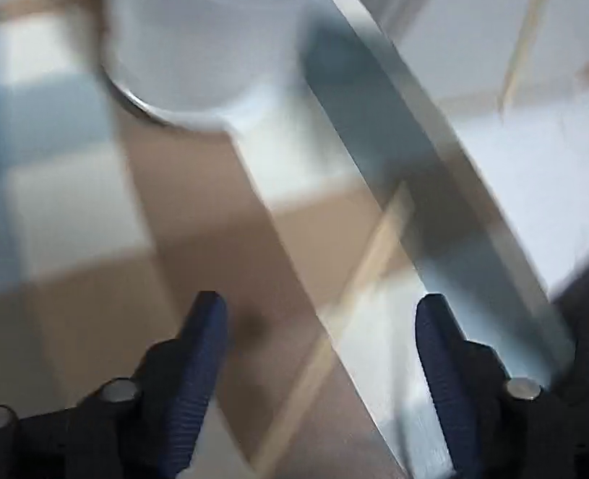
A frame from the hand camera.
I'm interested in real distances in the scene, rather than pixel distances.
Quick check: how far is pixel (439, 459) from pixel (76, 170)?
20.7 cm
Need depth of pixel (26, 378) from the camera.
14.3 cm
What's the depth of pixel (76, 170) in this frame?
18.2 cm
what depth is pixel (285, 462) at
15.8 cm
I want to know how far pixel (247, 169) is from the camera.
20.6 cm
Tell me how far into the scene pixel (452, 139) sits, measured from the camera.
24.9 cm
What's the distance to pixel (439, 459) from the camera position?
17.5 cm
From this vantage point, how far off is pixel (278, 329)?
17.9 cm
